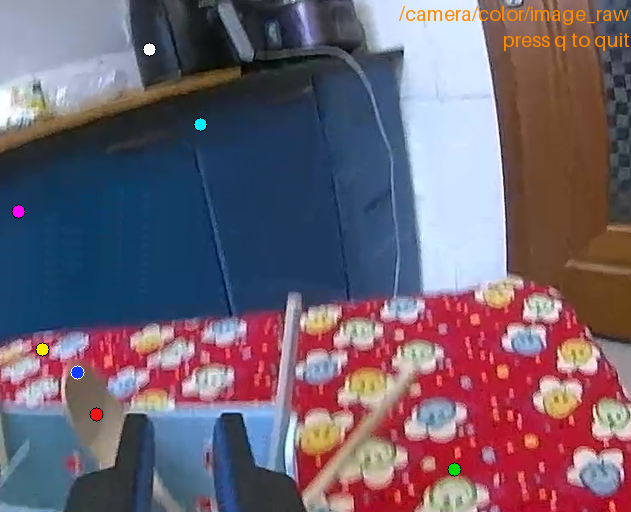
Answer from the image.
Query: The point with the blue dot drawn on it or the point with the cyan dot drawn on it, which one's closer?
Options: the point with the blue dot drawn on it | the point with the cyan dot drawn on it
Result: the point with the blue dot drawn on it
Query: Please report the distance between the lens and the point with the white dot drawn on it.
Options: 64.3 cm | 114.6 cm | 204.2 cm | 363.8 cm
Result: 114.6 cm
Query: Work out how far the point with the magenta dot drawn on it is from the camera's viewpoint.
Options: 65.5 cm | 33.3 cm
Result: 65.5 cm
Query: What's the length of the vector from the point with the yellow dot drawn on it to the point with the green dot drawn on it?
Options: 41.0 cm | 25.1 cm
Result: 41.0 cm
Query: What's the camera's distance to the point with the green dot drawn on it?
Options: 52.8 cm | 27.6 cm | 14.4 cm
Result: 27.6 cm
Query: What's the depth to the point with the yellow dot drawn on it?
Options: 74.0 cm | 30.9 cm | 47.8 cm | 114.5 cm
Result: 47.8 cm
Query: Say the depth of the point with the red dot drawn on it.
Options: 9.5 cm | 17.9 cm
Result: 17.9 cm
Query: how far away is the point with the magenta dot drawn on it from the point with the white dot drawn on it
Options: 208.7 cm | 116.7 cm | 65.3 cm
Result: 65.3 cm
